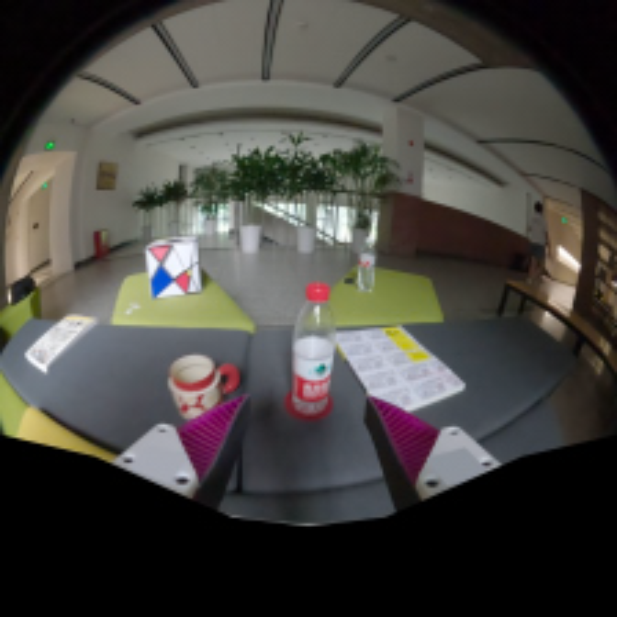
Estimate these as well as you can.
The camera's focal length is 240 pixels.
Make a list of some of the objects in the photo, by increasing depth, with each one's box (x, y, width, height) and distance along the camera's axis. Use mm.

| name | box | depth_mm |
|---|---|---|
| red and white mug | [168, 355, 72, 64] | 326 |
| plastic bottle | [286, 281, 50, 138] | 335 |
| white printed booklet | [336, 325, 130, 85] | 531 |
| yellow-green chair | [110, 270, 146, 63] | 761 |
| colorful patterned box | [146, 237, 55, 60] | 800 |
| yellow-green chair | [331, 267, 112, 61] | 983 |
| plastic bottle | [355, 242, 22, 50] | 1014 |
| green potted plant | [229, 149, 33, 104] | 3078 |
| green potted plant | [281, 132, 44, 121] | 3380 |
| green potted plant | [132, 185, 31, 57] | 4747 |
| green potted plant | [163, 179, 27, 55] | 4894 |

